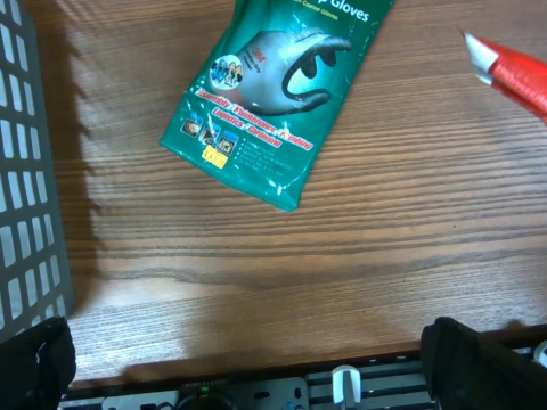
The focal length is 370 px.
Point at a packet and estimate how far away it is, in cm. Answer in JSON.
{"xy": [275, 103], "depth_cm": 33.5}
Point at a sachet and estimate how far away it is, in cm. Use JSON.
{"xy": [541, 84], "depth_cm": 16.6}
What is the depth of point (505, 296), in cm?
37.3
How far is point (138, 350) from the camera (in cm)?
37.4
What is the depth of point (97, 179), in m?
0.356
